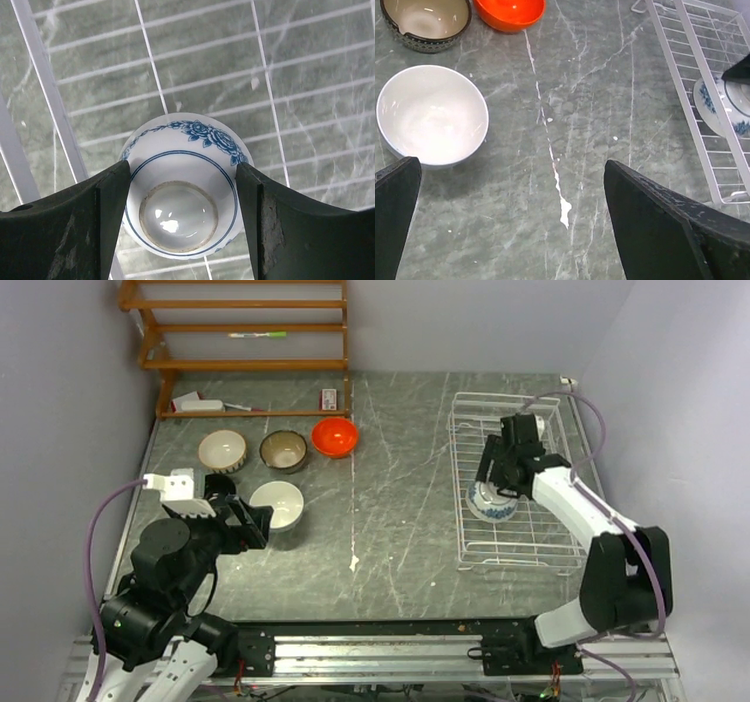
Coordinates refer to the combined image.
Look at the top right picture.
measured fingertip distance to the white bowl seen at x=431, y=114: 28 centimeters
